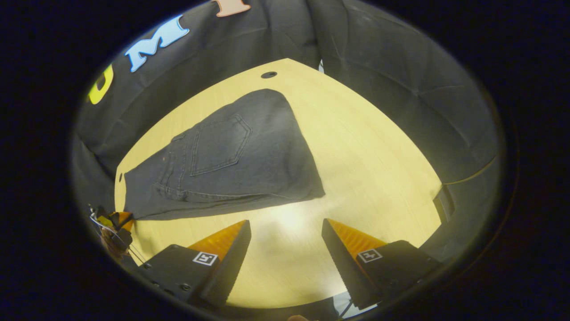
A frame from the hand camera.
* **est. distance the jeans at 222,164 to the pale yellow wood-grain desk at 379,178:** 253 mm
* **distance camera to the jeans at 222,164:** 208 mm
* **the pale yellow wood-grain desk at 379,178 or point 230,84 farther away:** point 230,84
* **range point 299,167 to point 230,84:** 436 mm
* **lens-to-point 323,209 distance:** 193 mm
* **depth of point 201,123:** 260 mm
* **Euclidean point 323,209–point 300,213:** 35 mm
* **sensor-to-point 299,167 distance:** 191 mm
